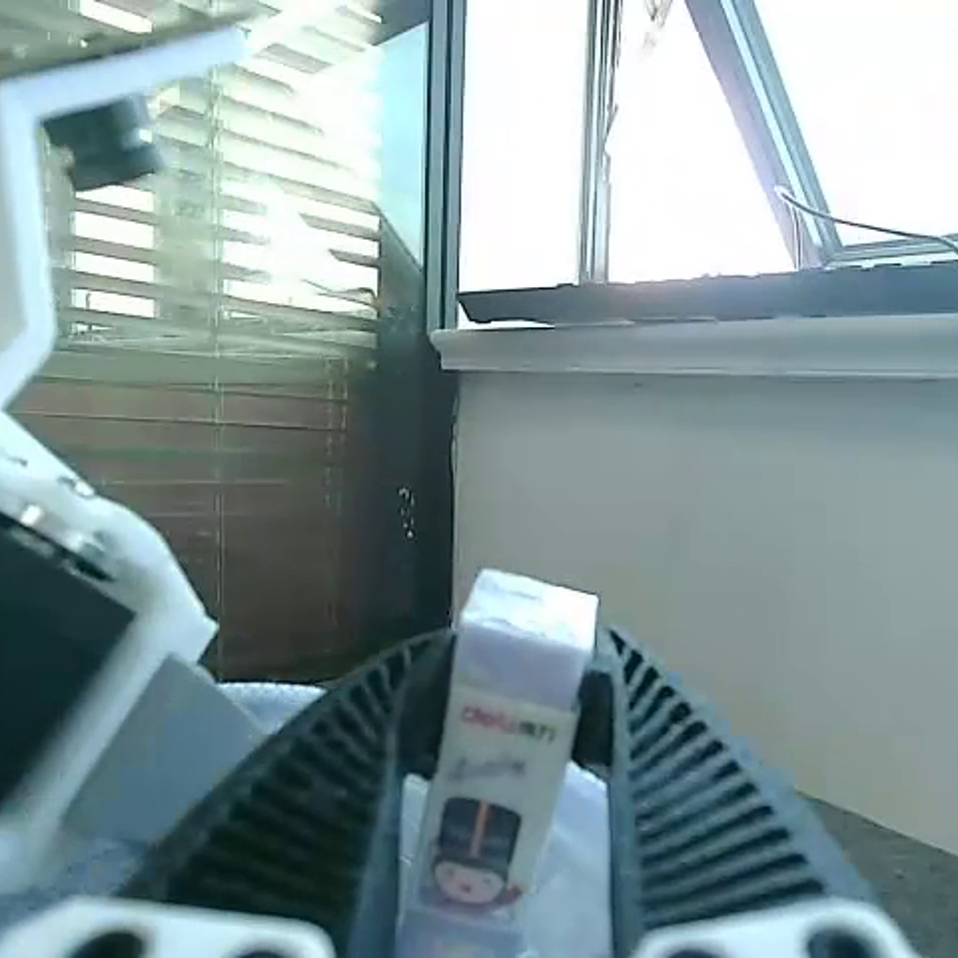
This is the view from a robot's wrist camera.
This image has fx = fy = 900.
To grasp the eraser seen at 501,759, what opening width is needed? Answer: approximately 1.8 cm
